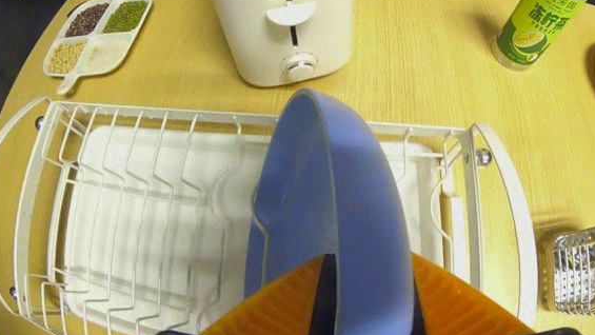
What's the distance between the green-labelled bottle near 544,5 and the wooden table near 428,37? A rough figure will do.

roughly 154 mm

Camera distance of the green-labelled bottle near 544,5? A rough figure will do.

roughly 241 mm

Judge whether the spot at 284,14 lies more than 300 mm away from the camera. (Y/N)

N

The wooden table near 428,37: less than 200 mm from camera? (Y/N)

N

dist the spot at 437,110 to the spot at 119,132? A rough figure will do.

roughly 339 mm

